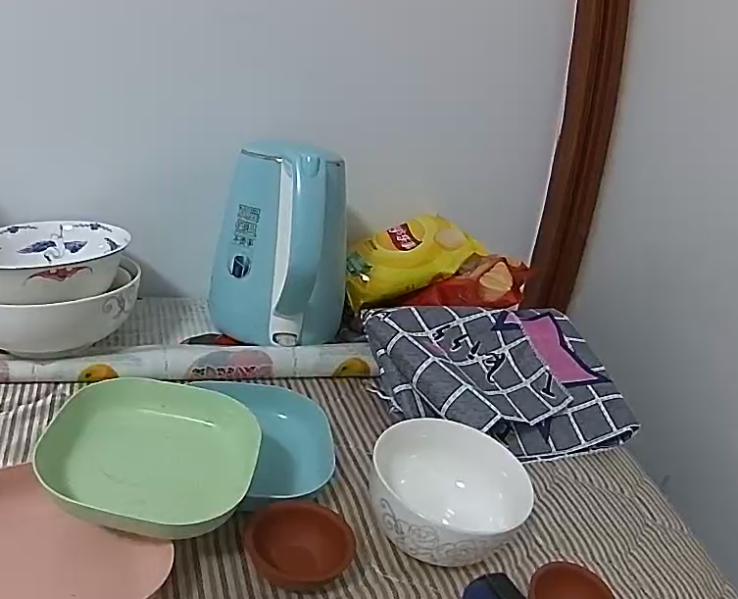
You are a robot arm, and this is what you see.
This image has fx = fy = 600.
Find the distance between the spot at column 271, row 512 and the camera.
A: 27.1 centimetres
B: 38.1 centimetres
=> B
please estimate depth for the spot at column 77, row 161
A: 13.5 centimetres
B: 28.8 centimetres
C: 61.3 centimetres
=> C
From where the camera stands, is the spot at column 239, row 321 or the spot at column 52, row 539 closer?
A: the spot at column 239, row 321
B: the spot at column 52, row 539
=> B
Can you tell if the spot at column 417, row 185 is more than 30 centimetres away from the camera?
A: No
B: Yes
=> B
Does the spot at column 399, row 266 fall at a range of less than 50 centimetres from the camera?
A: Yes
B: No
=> B
